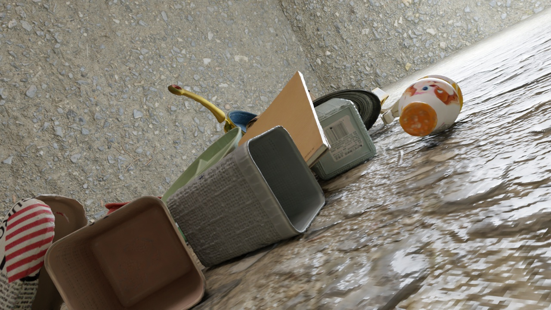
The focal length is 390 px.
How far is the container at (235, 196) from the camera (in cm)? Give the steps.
Opposite edges: (187, 241), (308, 168)
True size ~ 13.6 cm
Apparent size = sqrt((308 - 187)**2 + (241 - 168)**2) = 141 px
Distance = focal length * true size / apparent size = 390 * 13.6 / 141 = 37.6 cm
